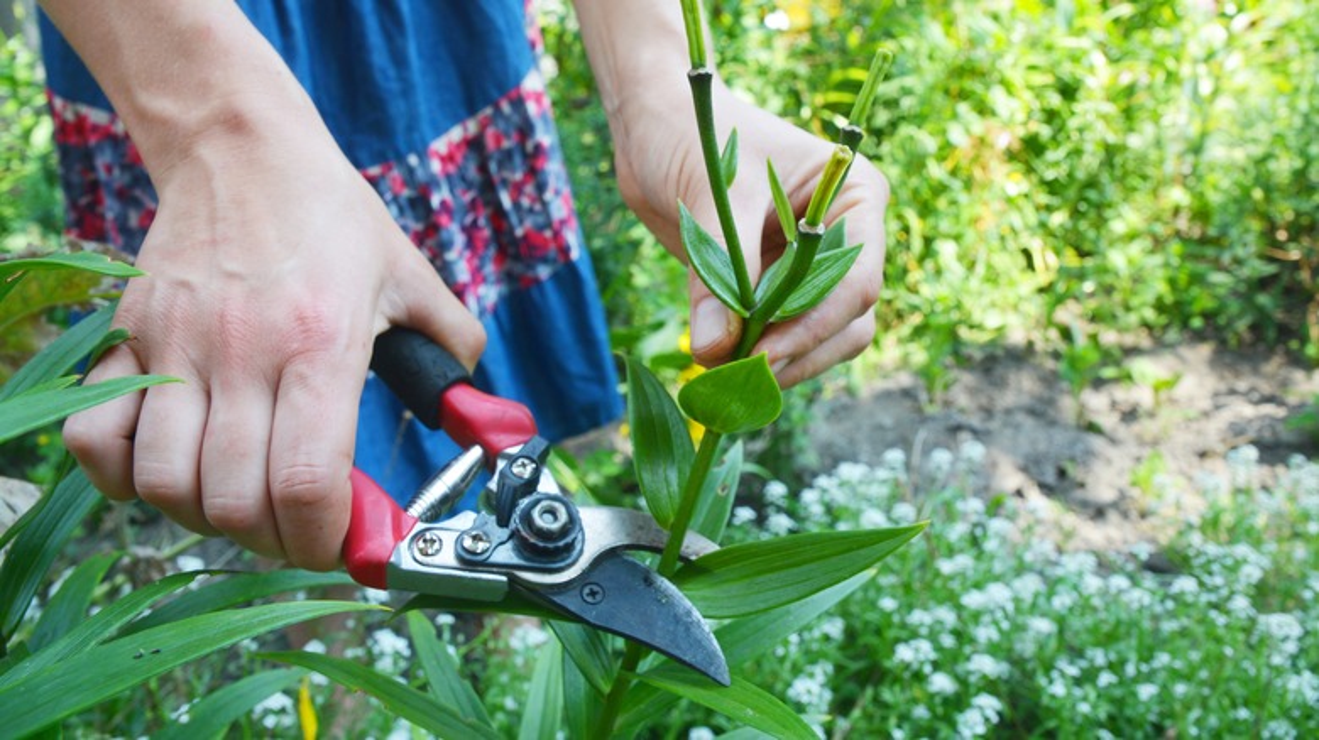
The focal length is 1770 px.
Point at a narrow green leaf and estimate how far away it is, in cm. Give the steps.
Position in the image: (785, 570)
Endpoints: (684, 590), (924, 529)
Size in the image = sqrt((924 - 684)**2 + (590 - 529)**2) = 248 px
Real size ~ 7.8 cm
Distance = focal length * real size / size in the image = 1770 * 7.8 / 248 = 55.7 cm
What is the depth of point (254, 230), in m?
0.576
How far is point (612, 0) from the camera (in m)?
0.749
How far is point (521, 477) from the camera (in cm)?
62.1
